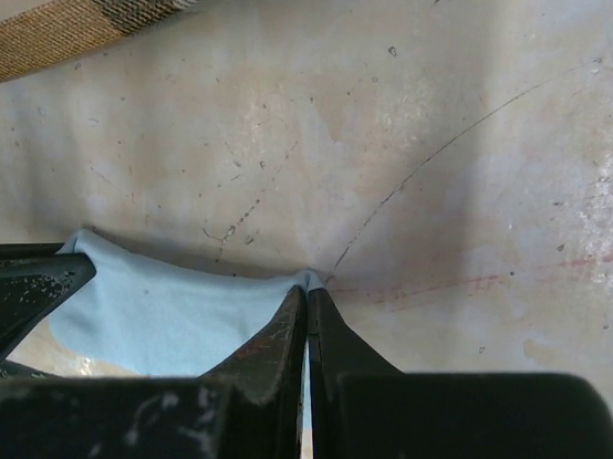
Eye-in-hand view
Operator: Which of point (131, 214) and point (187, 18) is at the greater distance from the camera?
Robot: point (131, 214)
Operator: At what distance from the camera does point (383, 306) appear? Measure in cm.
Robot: 14.3 cm
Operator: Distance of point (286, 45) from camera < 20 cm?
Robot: yes
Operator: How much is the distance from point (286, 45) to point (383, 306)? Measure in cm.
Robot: 8.8 cm
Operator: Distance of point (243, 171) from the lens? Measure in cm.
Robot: 14.9 cm
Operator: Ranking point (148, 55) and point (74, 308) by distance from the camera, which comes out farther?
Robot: point (74, 308)
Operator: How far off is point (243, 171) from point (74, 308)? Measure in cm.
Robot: 11.1 cm
